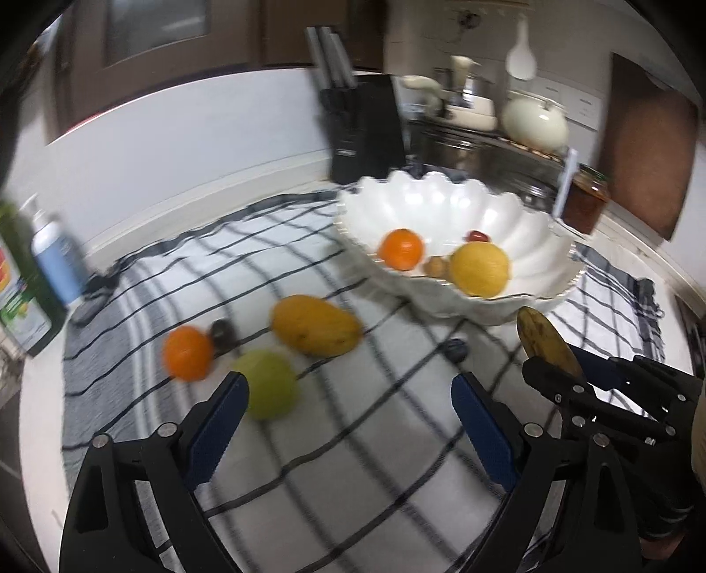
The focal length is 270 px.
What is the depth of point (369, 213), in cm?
33.2
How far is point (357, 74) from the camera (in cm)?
45.8
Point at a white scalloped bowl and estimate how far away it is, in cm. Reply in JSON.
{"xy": [440, 210], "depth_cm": 37.2}
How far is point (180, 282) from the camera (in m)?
0.29
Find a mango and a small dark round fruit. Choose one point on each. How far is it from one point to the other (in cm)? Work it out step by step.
Mango: pixel (309, 325), depth ~ 20.2 cm
Small dark round fruit: pixel (221, 333), depth ~ 20.8 cm
Gap in the image plane ~ 7.8 cm
Depth gap = 20.8 - 20.2 = 0.6 cm
Distance = sqrt(gap in the image plane**2 + depth gap**2) = sqrt(7.8**2 + 0.6**2) = 7.8 cm
